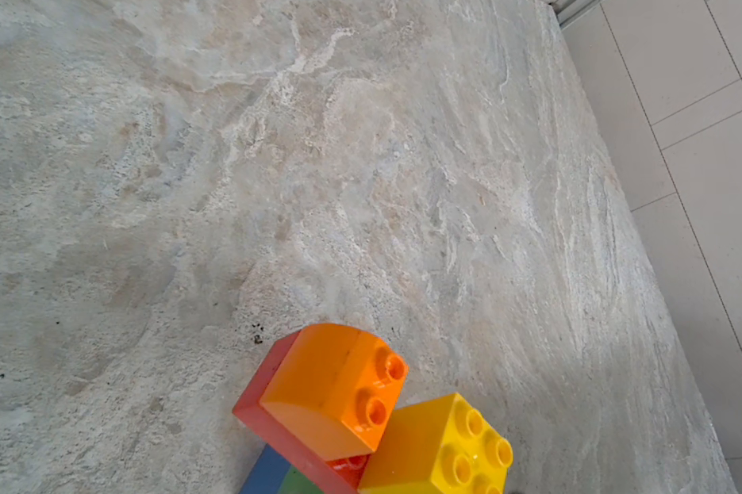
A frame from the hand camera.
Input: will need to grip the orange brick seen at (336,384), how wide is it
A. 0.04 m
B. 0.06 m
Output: A.
